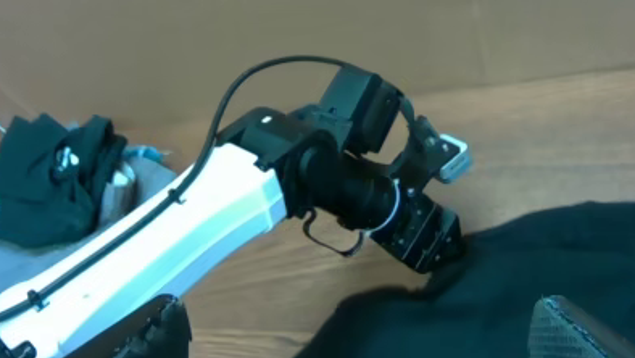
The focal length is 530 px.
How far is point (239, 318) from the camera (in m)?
0.637
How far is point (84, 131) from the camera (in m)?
0.725
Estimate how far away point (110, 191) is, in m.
0.707
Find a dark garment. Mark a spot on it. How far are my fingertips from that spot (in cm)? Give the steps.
Where the fingertips would meet: at (356, 324), depth ≈ 9.5 cm
Dark garment: at (31, 199), depth ≈ 67.7 cm
Forward = object depth - fingertip depth = 67.7 - 9.5 = 58.2 cm
Right of the fingertips ≈ -42.6 cm
Down from the fingertips ≈ 5.3 cm
Total distance = sqrt(forward^2 + right^2 + down^2) = sqrt(58.2^2 + (-42.6)^2 + 5.3^2) = 72.3 cm
